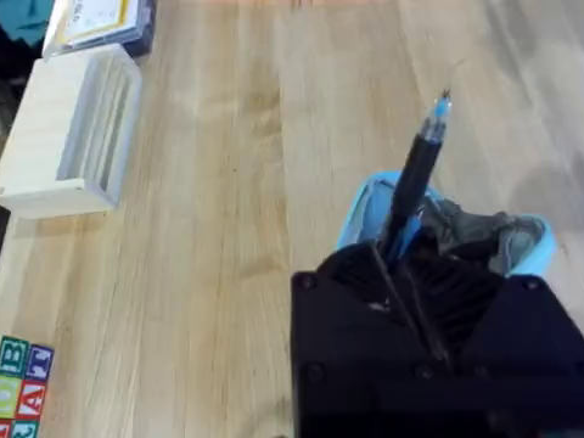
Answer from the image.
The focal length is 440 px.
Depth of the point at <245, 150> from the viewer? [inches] 17.8
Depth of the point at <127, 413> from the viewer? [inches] 14.2
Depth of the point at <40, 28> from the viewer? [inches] 79.0
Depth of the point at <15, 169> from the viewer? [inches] 17.5
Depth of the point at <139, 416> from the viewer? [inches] 14.0
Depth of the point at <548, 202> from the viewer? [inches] 14.0
